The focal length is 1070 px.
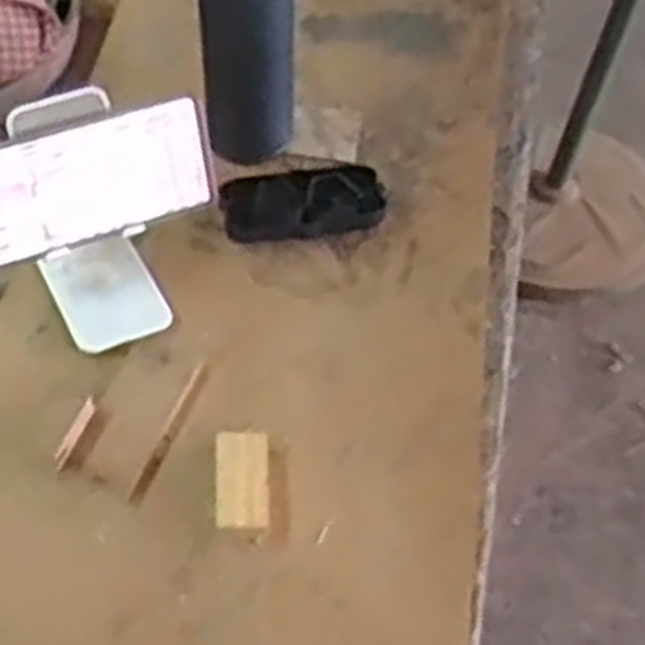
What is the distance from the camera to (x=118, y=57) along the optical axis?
926 mm

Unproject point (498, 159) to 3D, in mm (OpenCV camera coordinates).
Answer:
(132, -123, 850)

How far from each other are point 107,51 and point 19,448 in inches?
17.17

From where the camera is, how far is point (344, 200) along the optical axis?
755 mm

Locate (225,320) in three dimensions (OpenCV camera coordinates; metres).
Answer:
(-0.064, -0.001, 0.694)

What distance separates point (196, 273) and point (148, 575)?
0.230 m

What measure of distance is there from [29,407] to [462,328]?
11.69 inches

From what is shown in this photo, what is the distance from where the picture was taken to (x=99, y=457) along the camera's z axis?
617 millimetres

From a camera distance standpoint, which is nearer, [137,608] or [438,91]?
[137,608]

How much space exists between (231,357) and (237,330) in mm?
22

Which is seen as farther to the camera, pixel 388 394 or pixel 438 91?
pixel 438 91

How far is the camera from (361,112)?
842 mm

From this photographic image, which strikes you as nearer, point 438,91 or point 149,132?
point 149,132

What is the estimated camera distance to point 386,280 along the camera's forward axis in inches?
29.25

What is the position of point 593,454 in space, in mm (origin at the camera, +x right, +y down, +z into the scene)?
(405, 201, 1664)

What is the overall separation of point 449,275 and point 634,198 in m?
1.283

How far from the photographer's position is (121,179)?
2.231ft

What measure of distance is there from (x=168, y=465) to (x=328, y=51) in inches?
16.82

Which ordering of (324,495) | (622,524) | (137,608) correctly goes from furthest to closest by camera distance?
(622,524), (324,495), (137,608)

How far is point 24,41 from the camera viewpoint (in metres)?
0.796

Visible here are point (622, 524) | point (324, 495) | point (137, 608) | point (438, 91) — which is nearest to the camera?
point (137, 608)

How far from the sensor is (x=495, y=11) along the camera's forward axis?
38.16 inches

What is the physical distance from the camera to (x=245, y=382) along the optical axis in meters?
0.665
